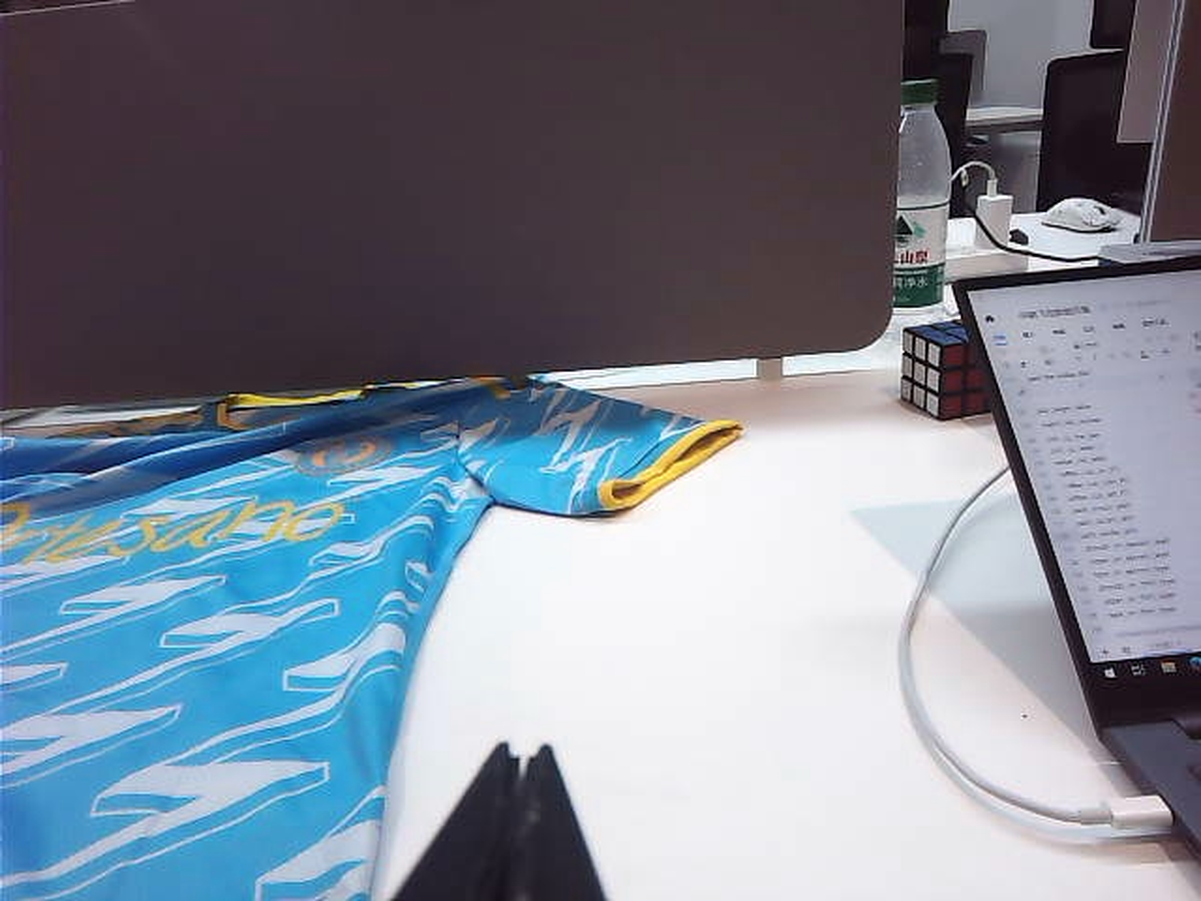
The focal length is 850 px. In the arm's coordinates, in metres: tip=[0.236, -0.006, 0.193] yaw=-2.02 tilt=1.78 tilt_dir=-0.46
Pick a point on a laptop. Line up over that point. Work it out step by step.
Laptop: pixel (1108, 488)
Where the gripper would land: below the image
Offset right in the image ≈ 0.206 m
Offset up in the image ≈ 0.260 m
Image right, in the arm's axes = (cos(yaw), sin(yaw)) = (cos(-2.02), sin(-2.02)) = (-0.434, -0.901)
Image up, in the arm's axes = (-sin(yaw), cos(yaw)) = (0.901, -0.434)
Move = offset right × image right + offset up × image up = 0.206 × (-0.434, -0.901) + 0.260 × (0.901, -0.434) = (0.145, -0.298) m
New position = tip + move = (0.236, -0.006) + (0.145, -0.298) = (0.381, -0.304) m
Distance to move = √(0.145² + (-0.298)²) = 0.331 m
Lined up to begin with (within 0.02 m)? 0.331 ≥ 0.02, so no
